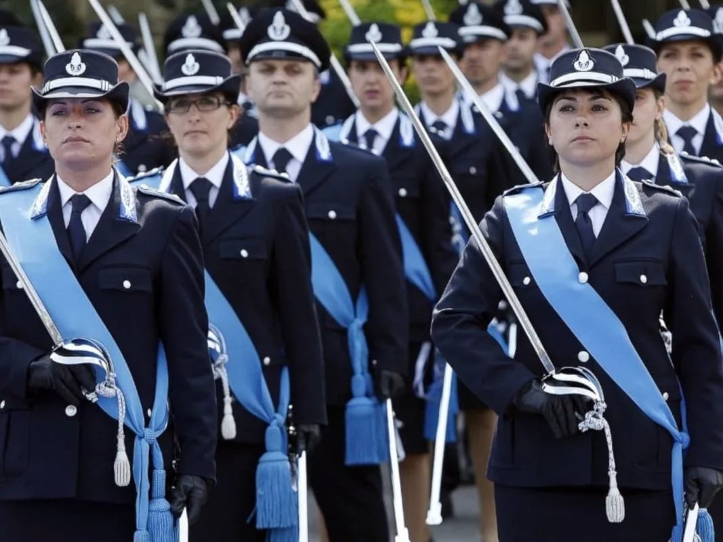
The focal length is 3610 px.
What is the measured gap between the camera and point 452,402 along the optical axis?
15.3 m

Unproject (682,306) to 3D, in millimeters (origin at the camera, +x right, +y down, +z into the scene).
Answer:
(888, 98, 9985)

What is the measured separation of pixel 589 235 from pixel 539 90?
476 millimetres

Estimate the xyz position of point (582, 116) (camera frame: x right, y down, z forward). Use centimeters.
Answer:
(62, -43, 1012)

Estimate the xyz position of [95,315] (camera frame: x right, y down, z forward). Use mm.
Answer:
(-728, 122, 9906)

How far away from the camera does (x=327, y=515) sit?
13559mm

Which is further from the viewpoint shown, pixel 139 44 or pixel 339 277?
pixel 139 44

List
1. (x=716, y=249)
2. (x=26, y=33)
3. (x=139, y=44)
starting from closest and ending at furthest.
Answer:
(x=716, y=249) → (x=26, y=33) → (x=139, y=44)

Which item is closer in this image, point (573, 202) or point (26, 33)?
point (573, 202)

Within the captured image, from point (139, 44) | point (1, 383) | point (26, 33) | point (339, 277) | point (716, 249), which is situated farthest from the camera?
point (139, 44)

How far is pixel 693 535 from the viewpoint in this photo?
9.98 metres

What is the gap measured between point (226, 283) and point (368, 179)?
1.91 meters

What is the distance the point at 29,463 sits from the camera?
986 centimetres

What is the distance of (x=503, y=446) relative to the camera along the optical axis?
9992 mm

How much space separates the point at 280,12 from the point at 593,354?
4905 millimetres

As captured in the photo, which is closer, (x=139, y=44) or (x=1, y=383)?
(x=1, y=383)

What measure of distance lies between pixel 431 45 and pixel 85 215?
7313 millimetres

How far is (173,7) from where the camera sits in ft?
83.0

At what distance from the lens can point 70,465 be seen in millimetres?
9836

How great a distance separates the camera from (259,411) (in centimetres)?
1198

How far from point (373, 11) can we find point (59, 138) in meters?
11.6

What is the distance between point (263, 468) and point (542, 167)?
5.30 metres

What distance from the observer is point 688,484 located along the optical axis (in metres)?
9.98
